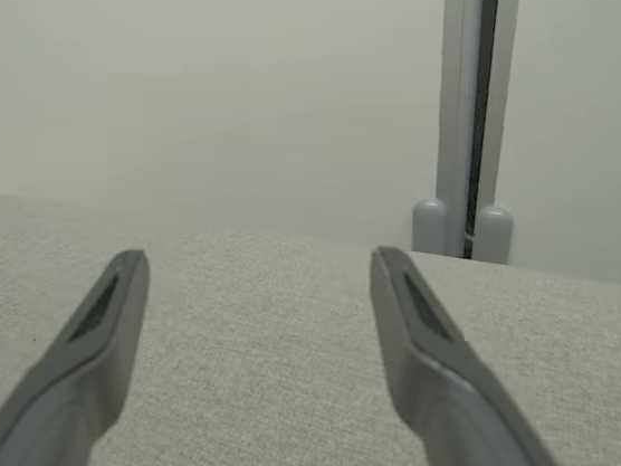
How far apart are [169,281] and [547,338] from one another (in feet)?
0.655

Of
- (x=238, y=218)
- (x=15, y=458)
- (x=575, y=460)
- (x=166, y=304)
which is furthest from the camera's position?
(x=238, y=218)

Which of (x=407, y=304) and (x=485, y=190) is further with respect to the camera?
(x=485, y=190)

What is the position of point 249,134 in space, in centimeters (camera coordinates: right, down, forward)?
(-7.9, -12.7, 70.2)

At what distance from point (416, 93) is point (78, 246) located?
393mm

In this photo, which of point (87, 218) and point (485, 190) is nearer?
point (87, 218)

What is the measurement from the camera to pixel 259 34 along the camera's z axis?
0.629 m

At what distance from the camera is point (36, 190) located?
91.7 centimetres

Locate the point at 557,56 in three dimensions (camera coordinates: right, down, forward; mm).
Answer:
(230, -166, 535)

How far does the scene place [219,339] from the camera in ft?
0.873

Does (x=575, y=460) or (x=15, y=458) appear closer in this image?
(x=15, y=458)

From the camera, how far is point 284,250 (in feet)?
1.174

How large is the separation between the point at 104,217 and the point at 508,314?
29.4cm

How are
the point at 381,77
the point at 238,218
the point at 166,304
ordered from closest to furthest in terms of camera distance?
1. the point at 166,304
2. the point at 381,77
3. the point at 238,218

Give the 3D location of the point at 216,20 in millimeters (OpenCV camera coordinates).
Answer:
(-112, -253, 640)

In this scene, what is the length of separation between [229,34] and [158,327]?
0.465 meters

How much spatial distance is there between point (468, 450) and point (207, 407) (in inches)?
6.81

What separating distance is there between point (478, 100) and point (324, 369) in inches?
17.09

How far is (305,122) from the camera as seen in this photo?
2.183ft

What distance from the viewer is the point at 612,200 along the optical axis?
1.911ft

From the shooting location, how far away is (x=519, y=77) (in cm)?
55.6

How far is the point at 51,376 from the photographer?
0.073 metres

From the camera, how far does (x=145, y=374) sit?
245mm
